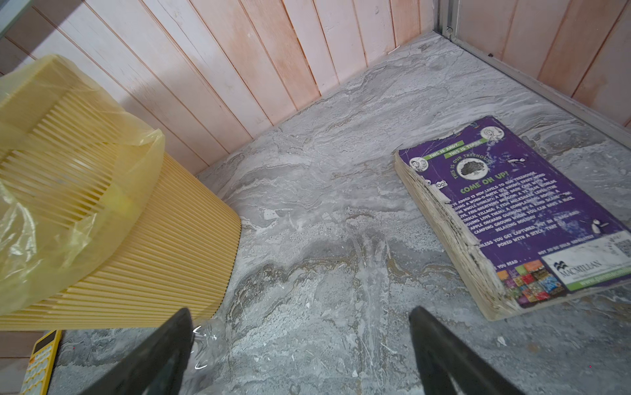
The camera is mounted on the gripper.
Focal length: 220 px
Query: Measured horizontally, which side edge of the photo is a shorter distance from the purple book: right or left?
Options: left | right
Result: right
Query: Which way should the camera pan to push the purple book further from the centre of the view, left or right?
Options: left | right
Result: left
Query: To drop the yellow lattice bin at (141, 255) out of the shot soonest, which way should the camera pan, right or left?
Options: left | right
Result: right
